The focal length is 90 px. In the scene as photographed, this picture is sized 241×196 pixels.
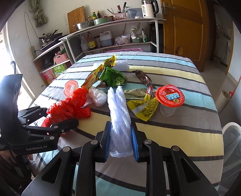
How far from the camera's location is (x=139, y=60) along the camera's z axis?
31.9 centimetres

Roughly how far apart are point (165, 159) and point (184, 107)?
4.95 inches

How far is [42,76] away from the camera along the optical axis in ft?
3.641

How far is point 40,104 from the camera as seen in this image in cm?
24.0

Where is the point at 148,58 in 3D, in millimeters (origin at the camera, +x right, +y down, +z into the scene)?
(112, -171, 329)

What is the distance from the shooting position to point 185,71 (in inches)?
9.29

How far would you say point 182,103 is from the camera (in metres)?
0.110

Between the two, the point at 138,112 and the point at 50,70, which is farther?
the point at 50,70

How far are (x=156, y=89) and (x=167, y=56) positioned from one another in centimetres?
24.9

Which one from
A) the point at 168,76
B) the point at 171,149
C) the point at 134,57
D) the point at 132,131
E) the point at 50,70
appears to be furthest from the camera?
the point at 50,70

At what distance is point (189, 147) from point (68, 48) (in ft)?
4.112

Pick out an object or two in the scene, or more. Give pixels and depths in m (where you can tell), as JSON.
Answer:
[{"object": "wooden door", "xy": [187, 30]}, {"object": "white foam net sleeve", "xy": [119, 114]}, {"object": "red-lidded cup", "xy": [170, 98], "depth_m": 0.120}, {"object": "clear plastic wad", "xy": [98, 96]}, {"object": "white bin", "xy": [232, 135]}]

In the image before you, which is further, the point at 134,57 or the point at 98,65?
the point at 134,57

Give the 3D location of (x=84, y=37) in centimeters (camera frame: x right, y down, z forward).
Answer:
(-50.1, -90.2, 101.6)

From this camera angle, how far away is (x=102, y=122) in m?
0.161

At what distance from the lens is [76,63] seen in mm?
447

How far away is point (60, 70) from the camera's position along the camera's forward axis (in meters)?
1.107

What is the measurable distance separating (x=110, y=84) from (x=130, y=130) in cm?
14.1
